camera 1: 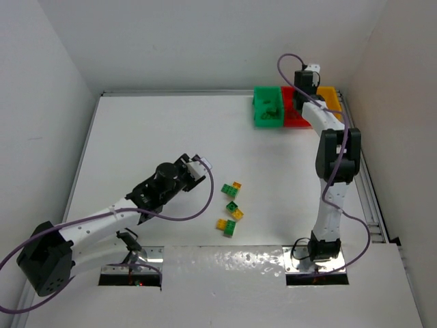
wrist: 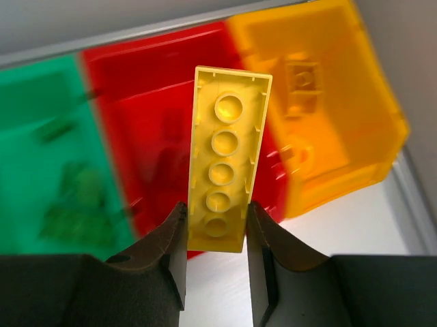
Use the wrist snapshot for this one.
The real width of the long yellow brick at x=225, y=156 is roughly 3.0 centimetres.
